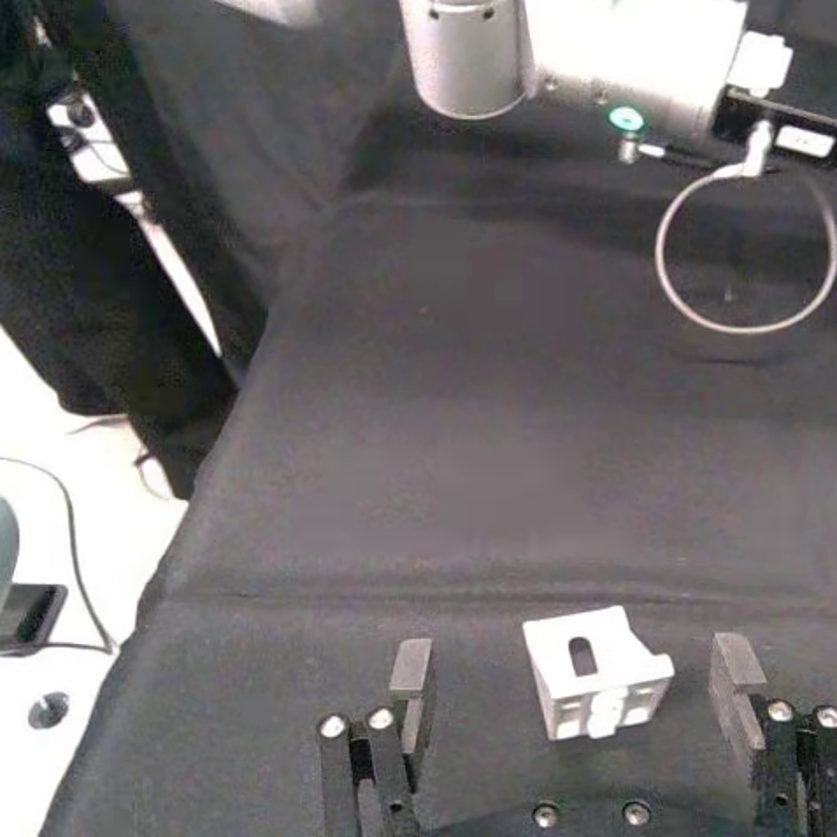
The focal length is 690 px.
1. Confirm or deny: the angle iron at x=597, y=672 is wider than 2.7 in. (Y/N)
N
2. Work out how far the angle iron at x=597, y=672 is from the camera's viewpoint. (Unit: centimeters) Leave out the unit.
19.7
